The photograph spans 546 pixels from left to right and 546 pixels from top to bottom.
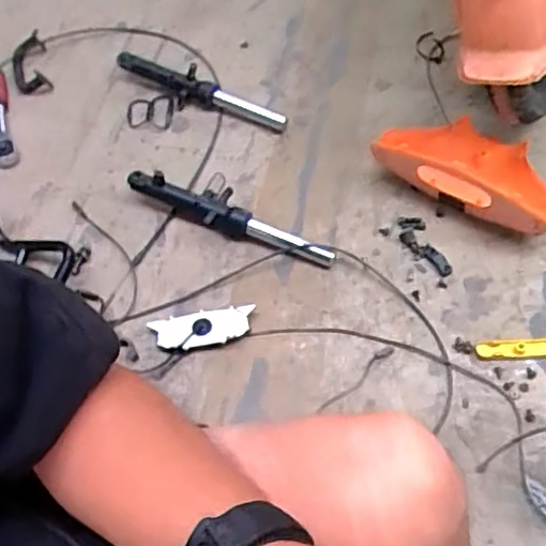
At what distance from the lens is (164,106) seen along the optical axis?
3.558 feet

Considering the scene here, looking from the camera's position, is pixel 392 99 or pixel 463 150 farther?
pixel 392 99

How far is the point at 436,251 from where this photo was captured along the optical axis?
3.035ft

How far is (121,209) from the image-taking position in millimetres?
988

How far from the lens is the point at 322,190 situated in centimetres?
100.7

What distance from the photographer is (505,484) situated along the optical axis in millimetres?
768

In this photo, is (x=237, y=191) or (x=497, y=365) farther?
(x=237, y=191)

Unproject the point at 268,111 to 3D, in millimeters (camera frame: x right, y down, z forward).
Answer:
(-8, -268, 1042)

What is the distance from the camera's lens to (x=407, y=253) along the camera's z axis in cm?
93.1

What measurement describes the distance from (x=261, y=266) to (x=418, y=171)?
10.65 inches

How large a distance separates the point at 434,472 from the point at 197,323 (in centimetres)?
56.4

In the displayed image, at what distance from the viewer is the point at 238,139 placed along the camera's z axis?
1044mm

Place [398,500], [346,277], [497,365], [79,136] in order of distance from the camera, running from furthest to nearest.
[79,136], [346,277], [497,365], [398,500]

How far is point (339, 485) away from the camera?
34.1 cm

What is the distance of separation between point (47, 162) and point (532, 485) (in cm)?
88.1

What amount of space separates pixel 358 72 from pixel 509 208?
14.41 inches

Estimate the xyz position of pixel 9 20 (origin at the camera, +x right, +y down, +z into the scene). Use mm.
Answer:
(-496, -475, 1192)

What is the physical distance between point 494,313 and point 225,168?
472mm

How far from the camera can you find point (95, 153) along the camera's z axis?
104.3 centimetres

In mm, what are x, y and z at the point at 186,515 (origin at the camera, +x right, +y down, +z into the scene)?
(-43, 120, 312)

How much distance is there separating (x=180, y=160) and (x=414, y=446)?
2.567 feet

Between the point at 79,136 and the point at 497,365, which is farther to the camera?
the point at 79,136

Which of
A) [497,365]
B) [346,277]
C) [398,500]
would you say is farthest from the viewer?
[346,277]
